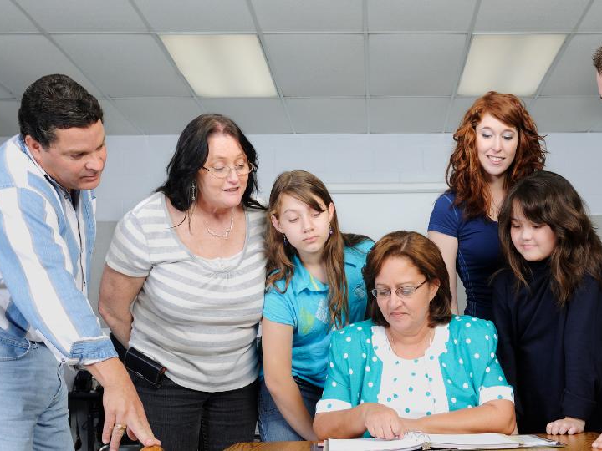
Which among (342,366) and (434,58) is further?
(434,58)

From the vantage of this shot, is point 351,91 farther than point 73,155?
Yes

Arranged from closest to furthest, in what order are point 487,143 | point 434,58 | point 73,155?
point 73,155, point 487,143, point 434,58

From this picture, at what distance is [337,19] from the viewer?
11.7 feet

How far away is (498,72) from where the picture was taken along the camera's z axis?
4310mm

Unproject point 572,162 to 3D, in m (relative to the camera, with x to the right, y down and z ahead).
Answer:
(2.32, -0.54, 5.59)

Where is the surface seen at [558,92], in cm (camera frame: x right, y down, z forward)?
(182, -94, 463)

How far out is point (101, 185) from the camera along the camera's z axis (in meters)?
5.85

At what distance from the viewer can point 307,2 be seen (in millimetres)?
3403

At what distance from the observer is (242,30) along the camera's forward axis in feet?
12.3

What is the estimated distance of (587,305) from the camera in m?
1.66

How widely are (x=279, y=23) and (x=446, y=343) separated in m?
2.49

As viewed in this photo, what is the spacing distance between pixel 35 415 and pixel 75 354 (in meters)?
0.41

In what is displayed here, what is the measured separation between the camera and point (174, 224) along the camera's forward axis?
6.13 feet

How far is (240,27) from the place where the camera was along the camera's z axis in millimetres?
3718

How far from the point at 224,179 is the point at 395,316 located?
591mm

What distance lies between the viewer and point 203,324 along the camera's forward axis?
1856mm

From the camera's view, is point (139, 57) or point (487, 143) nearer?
point (487, 143)

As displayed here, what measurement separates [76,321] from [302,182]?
2.44ft

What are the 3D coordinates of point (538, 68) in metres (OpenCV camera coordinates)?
(1.54, -1.02, 4.24)

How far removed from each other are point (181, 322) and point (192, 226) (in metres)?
0.27

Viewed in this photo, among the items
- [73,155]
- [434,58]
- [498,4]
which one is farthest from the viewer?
[434,58]

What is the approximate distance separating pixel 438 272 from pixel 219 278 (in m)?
0.60
